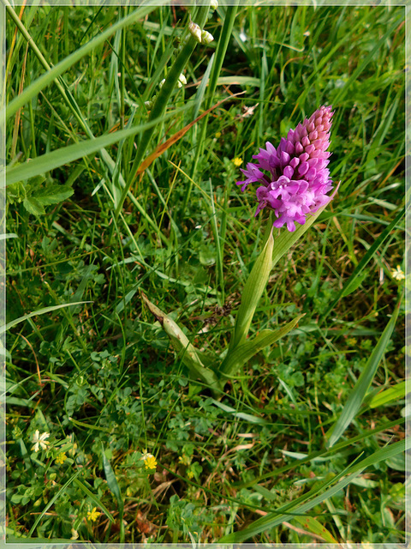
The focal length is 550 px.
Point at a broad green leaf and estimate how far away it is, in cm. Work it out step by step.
Position in the image: (363, 380)
Endpoints: (330, 445), (402, 292)
Span in the image = √((402 - 330)² + (445 - 292)²) = 169 px
True span ≈ 8.2 cm
Depth = focal length · true span / span in the image = 550 · 8.2 / 169 = 26.7 cm
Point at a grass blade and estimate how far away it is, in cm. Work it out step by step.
Position in the image: (318, 498)
Endpoints: (218, 541), (410, 440)
Span in the image = √((410 - 218)² + (541 - 440)²) = 217 px
True span ≈ 8.7 cm
Depth = focal length · true span / span in the image = 550 · 8.7 / 217 = 22.1 cm
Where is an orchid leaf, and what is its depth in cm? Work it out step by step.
Position in the image: (253, 292)
Endpoints: (233, 348), (271, 231)
Span in the image = √((271 - 233)² + (348 - 231)²) = 123 px
True span ≈ 5.2 cm
Depth = focal length · true span / span in the image = 550 · 5.2 / 123 = 23.3 cm
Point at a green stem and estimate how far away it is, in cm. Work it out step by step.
Position in the image: (163, 102)
Endpoints: (116, 217), (205, 6)
Span in the image = √((205 - 116)² + (217 - 6)²) = 229 px
True span ≈ 9.2 cm
Depth = focal length · true span / span in the image = 550 · 9.2 / 229 = 22.1 cm
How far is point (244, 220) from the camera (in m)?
0.325
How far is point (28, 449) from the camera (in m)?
0.257
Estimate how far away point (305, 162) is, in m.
0.207
